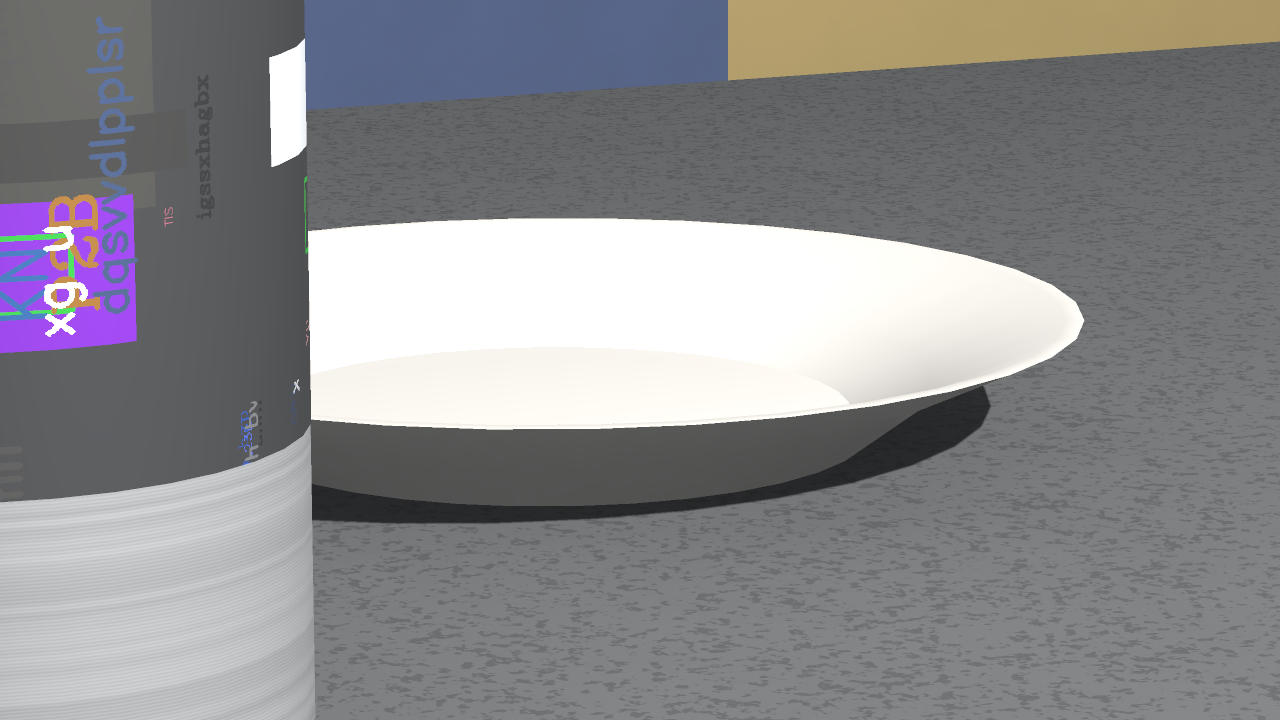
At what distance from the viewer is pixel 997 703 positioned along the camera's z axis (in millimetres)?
631

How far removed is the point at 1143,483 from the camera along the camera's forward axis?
2.477 feet

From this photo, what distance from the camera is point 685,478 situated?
73.7 centimetres

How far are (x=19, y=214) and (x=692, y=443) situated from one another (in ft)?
0.573

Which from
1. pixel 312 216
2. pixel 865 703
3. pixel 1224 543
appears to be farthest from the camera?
pixel 312 216

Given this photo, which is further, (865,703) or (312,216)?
(312,216)

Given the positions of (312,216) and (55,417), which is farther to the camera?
(312,216)

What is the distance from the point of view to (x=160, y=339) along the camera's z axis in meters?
0.580

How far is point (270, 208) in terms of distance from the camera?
59.4 centimetres

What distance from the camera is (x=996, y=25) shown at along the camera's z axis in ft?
12.952

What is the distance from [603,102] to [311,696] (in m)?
0.537

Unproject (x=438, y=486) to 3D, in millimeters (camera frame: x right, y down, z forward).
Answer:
(-32, 20, 737)

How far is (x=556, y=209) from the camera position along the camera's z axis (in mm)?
1001

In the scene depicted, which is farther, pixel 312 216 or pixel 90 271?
pixel 312 216

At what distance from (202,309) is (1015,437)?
0.774 feet

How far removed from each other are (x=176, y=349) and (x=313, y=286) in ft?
0.867

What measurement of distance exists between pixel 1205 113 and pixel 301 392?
0.553m

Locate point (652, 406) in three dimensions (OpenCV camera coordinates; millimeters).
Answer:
(2, 8, 793)

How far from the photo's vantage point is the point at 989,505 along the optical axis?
741 millimetres

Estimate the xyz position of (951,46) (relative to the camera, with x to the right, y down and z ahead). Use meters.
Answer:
(0.261, -0.263, 3.948)

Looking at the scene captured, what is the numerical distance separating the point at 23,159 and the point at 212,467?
0.048 meters

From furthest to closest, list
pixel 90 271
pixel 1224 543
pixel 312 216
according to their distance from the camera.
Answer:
pixel 312 216 > pixel 1224 543 > pixel 90 271

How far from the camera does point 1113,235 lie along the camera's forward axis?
97.0 cm
